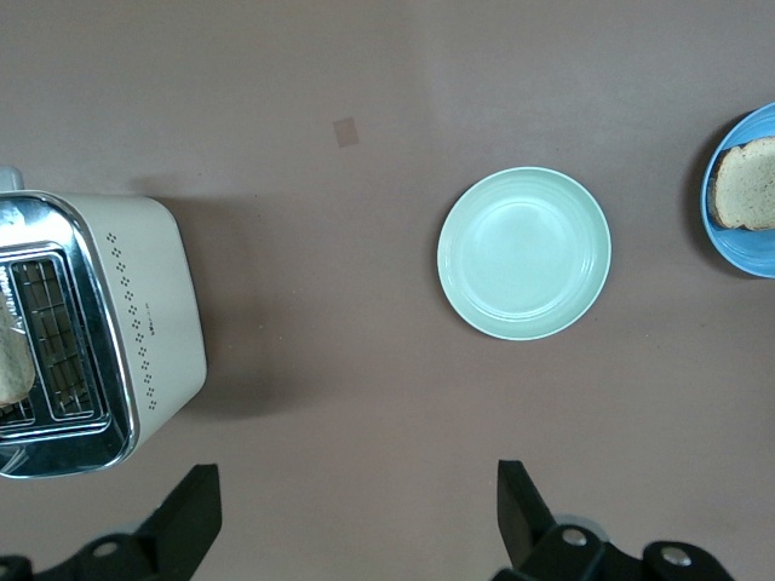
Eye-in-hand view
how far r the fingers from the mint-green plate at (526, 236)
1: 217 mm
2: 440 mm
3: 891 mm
2
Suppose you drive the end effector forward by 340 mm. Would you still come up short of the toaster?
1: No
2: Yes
1
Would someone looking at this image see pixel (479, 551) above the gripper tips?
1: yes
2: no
2
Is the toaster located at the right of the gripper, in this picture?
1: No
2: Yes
1
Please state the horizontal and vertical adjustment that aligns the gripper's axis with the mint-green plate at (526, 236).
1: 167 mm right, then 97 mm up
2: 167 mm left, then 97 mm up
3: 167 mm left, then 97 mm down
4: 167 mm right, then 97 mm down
1
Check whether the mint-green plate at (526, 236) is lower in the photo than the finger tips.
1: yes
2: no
2
